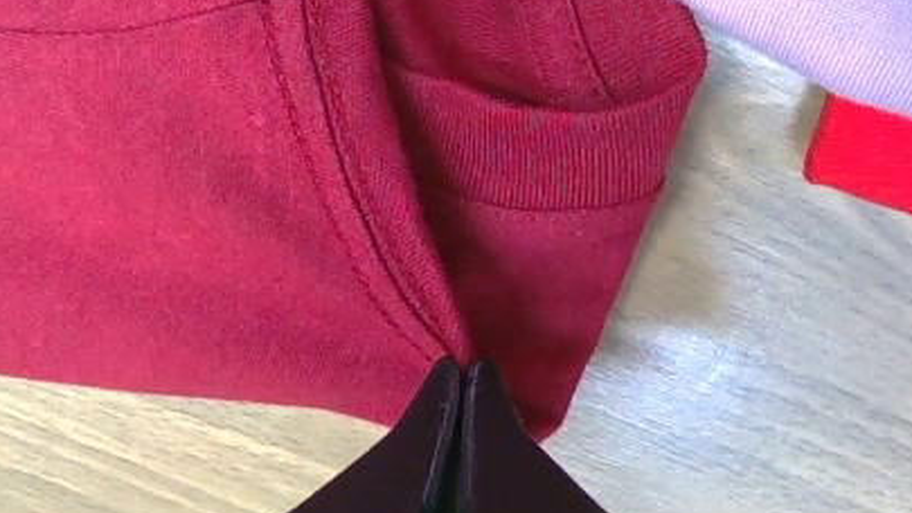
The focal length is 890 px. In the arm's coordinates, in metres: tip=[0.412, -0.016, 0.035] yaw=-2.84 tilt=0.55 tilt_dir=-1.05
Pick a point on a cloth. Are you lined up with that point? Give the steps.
Cloth: pixel (217, 64)
Spot straight below the gripper: (475, 349)
Offset right in the picture ≈ -0.044 m
Offset up in the picture ≈ 0.050 m
Picture right, in the arm's axes = (cos(yaw), sin(yaw)) = (cos(-2.84), sin(-2.84)) = (-0.955, -0.297)
Picture up, in the arm's axes = (-sin(yaw), cos(yaw)) = (0.297, -0.955)
Move = offset right × picture right + offset up × picture up = -0.044 × (-0.955, -0.297) + 0.050 × (0.297, -0.955) = (0.057, -0.035) m
New position = tip + move = (0.412, -0.016) + (0.057, -0.035) = (0.469, -0.051) m
Length of the move = √(0.057² + (-0.035)²) = 0.067 m
Lined up (within 0.02 m)? 0.067 ≥ 0.02, so no
